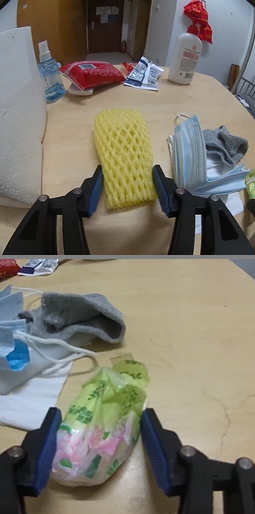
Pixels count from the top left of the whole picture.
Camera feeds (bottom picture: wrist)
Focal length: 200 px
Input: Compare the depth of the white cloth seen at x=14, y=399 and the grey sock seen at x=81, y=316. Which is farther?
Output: grey sock
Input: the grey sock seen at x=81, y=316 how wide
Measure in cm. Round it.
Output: 4
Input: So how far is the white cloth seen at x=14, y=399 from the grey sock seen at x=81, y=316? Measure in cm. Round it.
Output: 9
